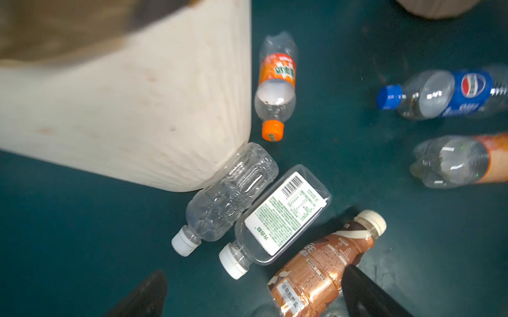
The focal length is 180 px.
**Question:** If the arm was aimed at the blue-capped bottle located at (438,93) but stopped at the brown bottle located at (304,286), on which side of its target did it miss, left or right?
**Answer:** left

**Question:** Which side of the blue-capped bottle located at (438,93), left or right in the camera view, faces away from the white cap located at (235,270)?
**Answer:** right

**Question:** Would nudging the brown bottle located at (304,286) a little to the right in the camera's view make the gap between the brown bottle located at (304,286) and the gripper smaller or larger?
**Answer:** larger

